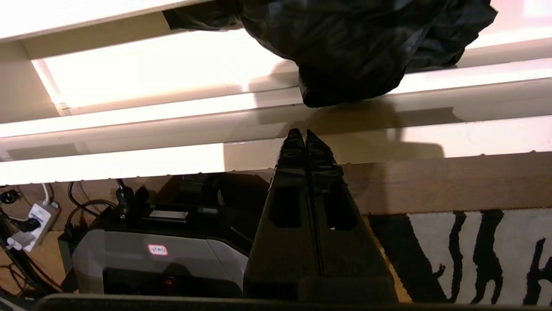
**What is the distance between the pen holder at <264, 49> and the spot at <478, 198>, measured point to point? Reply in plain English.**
No pen holder in view, so I can't say.

**Point to the patterned rug, then give the depth in cm.**
<474, 255>, 63.2 centimetres

**which one is more distant the spot at <178, 214> or the spot at <413, 250>
Reply in plain English.**
The spot at <413, 250>.

